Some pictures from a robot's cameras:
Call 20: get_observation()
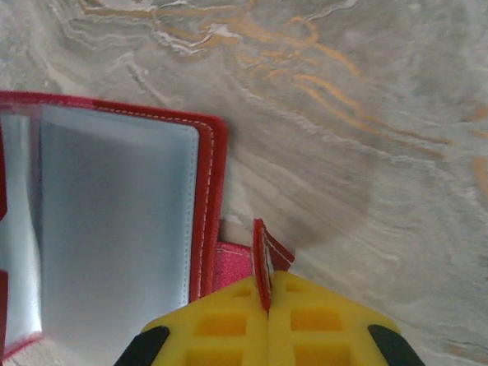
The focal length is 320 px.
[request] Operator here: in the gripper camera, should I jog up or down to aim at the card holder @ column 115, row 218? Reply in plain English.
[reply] I'd say up.
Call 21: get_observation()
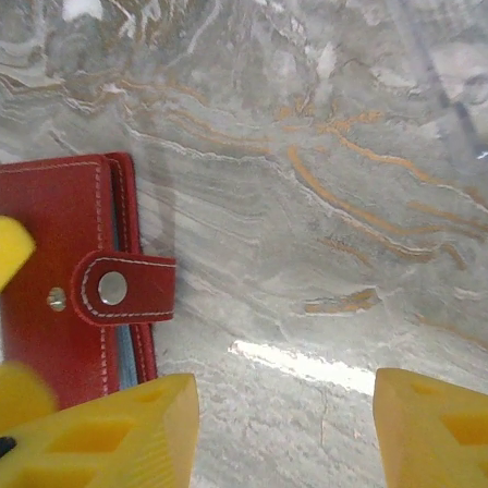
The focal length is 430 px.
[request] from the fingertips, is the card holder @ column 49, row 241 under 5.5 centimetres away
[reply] No.
